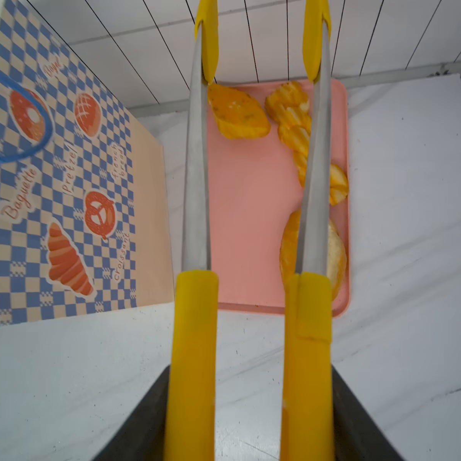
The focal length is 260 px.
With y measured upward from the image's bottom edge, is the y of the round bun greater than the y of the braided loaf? no
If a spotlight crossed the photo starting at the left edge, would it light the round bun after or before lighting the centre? after
